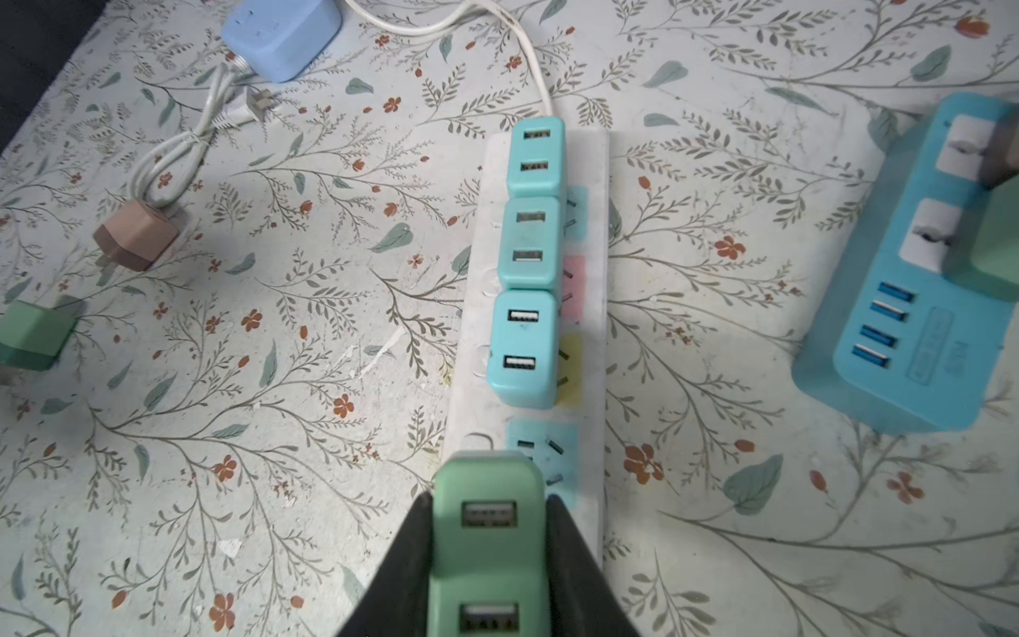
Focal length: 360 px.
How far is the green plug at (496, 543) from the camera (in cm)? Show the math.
True size ≈ 2.4 cm
Edges: (433, 543), (545, 543)
Apparent size = 545 - 433 = 112 px
Depth = focal length * true size / apparent size = 360 * 2.4 / 112 = 7.7 cm
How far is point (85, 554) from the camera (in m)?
0.24
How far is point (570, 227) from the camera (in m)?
0.20
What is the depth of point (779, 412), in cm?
17.8
